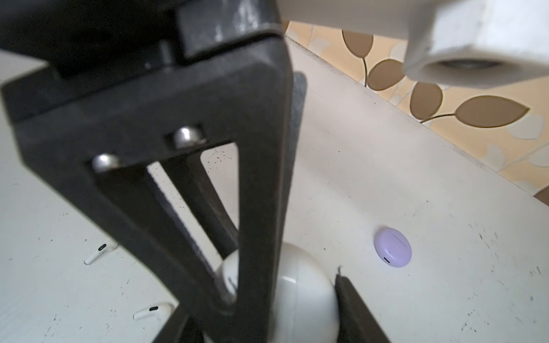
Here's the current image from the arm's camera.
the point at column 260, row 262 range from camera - 0.067 m.
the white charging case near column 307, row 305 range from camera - 0.081 m.
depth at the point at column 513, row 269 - 0.400 m.
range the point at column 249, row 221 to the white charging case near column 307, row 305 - 0.039 m.
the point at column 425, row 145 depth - 0.533 m.
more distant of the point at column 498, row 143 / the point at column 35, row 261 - The point at column 498, row 143.
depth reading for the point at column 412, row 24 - 0.072 m.
